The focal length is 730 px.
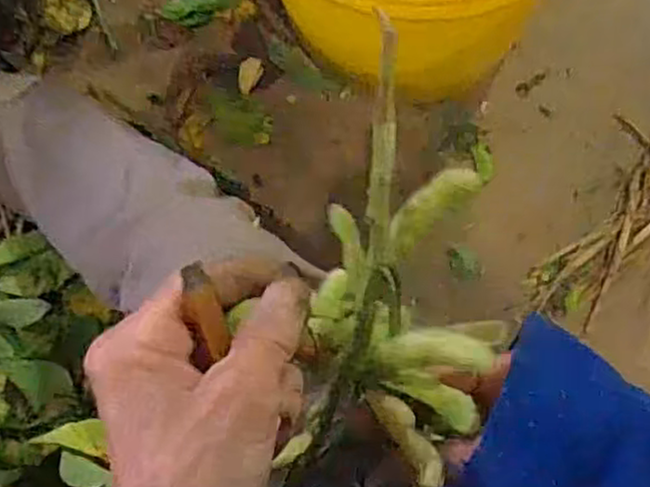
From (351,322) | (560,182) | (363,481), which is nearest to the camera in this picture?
(351,322)

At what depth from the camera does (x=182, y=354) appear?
26.8 cm

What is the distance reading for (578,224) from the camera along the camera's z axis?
0.64m

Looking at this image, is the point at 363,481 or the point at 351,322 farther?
the point at 363,481

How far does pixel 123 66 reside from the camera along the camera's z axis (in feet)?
2.30

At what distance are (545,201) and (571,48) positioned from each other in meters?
0.16

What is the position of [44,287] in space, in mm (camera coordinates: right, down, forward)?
(-213, 35, 584)

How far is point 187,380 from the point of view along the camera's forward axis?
0.859 ft

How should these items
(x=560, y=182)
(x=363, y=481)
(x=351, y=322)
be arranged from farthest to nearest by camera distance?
(x=560, y=182) → (x=363, y=481) → (x=351, y=322)

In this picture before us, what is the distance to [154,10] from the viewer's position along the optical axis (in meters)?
0.70

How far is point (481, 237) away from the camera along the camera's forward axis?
0.67 metres

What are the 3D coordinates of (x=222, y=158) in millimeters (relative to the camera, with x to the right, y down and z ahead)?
(-91, -76, 685)

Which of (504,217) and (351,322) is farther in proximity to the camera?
(504,217)

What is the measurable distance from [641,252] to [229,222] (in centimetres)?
37.7

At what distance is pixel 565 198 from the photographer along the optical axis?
645 millimetres

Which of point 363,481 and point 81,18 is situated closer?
point 363,481

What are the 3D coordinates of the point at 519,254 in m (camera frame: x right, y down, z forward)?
(0.180, 0.010, 0.661)

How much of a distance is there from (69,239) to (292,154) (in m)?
0.22

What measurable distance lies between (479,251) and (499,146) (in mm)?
98

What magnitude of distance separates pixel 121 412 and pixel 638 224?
0.51m

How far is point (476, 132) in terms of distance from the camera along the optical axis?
65.1cm

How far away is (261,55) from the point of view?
686 mm

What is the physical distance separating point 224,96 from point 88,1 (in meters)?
0.15
